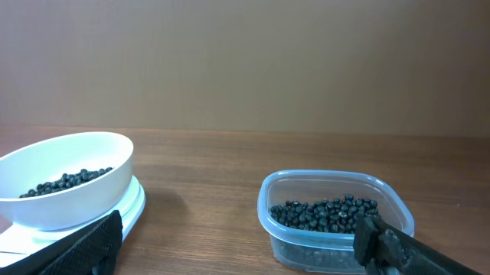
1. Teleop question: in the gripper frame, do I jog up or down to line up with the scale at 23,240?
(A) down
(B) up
(A) down
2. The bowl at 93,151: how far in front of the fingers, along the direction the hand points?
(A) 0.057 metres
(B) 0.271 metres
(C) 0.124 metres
(B) 0.271 metres
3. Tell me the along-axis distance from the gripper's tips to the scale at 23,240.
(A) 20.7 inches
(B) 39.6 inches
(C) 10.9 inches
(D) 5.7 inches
(D) 5.7 inches
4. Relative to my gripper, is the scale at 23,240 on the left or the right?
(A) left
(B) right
(A) left
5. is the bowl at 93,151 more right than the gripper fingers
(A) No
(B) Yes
(A) No
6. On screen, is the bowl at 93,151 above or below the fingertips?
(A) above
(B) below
(A) above
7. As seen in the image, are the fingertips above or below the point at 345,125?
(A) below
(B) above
(A) below
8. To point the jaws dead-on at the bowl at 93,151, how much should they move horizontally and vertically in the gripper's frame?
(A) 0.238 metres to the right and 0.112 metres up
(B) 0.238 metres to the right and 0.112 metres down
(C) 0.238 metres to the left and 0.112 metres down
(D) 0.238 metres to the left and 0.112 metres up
(C) 0.238 metres to the left and 0.112 metres down
